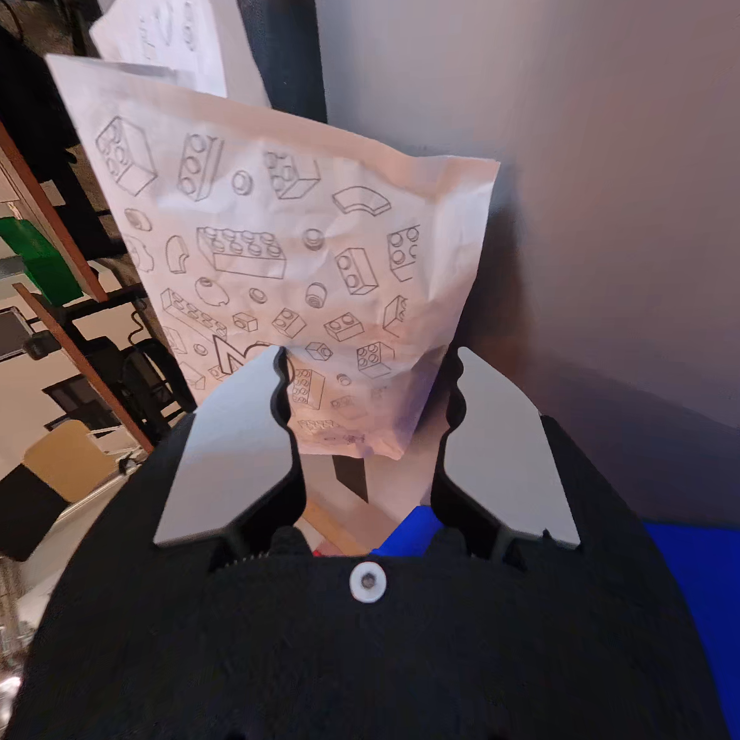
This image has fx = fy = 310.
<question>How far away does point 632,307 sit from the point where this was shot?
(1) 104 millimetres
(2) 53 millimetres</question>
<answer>1</answer>
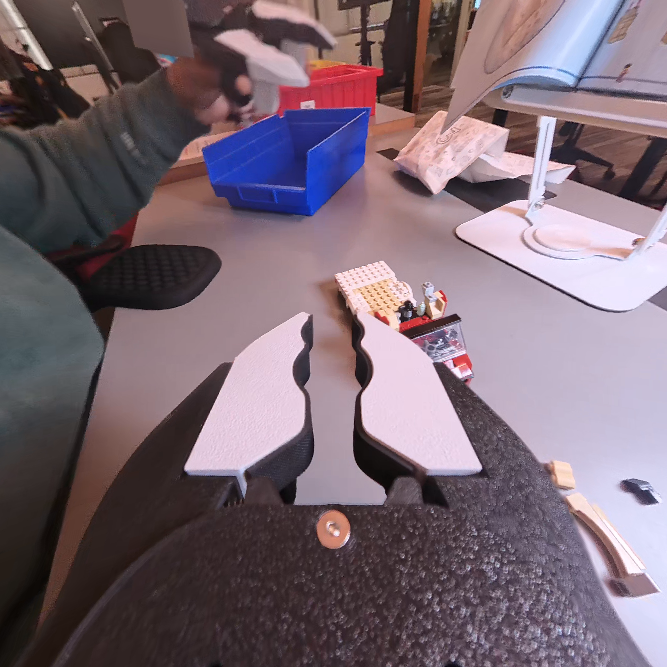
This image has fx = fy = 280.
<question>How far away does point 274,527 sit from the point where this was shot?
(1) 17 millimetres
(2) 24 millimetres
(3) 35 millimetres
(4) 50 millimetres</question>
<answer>4</answer>
